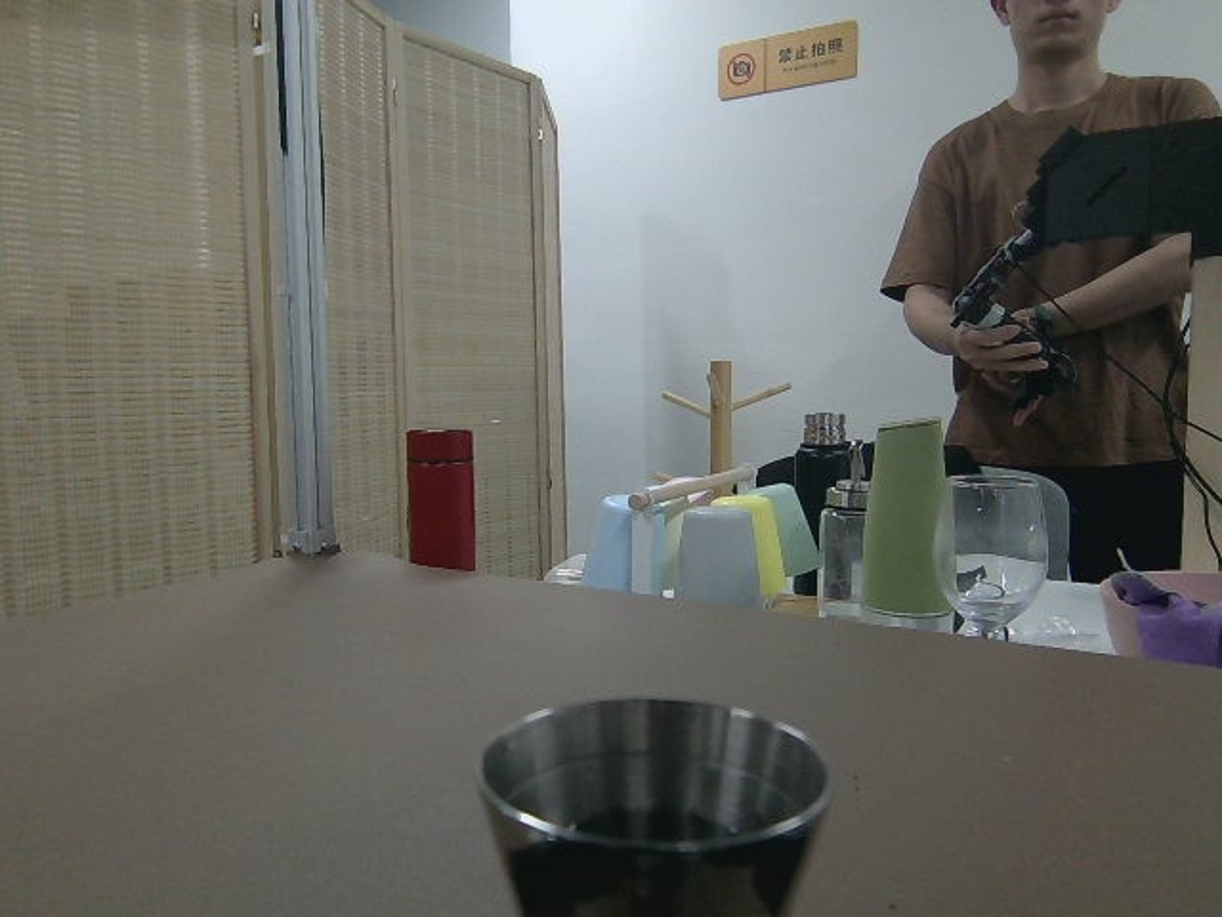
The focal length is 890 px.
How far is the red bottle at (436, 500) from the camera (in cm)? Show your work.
Actual size ≈ 5.8 cm
Endpoints: (410, 501), (473, 499)
Size in pixels = √((473 - 410)² + (501 - 499)²) = 63 px
Distance = focal length · actual size / size in pixels = 890 · 5.8 / 63 = 81.9 cm
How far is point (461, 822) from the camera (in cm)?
33.9
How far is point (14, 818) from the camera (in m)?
0.344
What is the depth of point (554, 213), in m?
2.094
